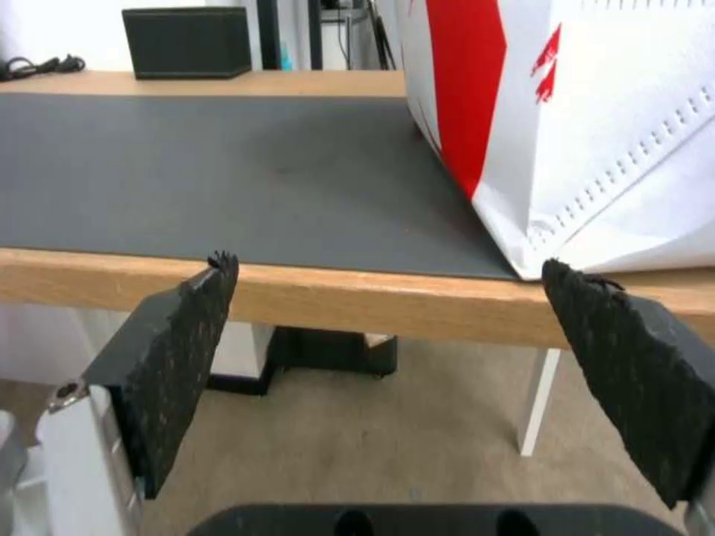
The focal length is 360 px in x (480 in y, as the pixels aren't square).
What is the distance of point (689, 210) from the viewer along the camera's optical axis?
0.20 meters

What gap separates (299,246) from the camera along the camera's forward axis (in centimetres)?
24.3

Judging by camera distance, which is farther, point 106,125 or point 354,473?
point 354,473

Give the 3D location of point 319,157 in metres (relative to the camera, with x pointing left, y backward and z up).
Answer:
(0.040, -0.367, 0.084)

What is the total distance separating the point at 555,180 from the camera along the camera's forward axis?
191 millimetres

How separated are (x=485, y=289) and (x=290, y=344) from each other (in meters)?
1.15

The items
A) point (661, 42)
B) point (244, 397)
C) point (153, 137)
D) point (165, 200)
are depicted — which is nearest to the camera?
point (661, 42)

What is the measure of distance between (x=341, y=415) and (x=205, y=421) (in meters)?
0.43

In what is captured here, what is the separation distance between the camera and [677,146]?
18.4 centimetres

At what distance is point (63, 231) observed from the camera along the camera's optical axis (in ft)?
0.86

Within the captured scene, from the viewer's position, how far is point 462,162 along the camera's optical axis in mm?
227

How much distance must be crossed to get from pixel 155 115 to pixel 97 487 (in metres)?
0.53

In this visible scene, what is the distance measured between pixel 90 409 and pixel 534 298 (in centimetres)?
20.4

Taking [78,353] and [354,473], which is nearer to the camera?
[354,473]

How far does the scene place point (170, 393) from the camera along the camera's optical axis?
8.6cm

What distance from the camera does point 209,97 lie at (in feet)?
1.90

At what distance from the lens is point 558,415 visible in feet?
3.82

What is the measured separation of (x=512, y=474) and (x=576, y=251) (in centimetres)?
97.3

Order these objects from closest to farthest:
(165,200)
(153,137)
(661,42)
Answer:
(661,42)
(165,200)
(153,137)

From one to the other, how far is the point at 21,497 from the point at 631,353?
0.13 meters

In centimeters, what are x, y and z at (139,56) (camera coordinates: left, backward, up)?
(43.6, -71.2, 31.6)

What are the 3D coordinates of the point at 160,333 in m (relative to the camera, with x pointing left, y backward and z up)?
(0.046, -0.084, -0.011)
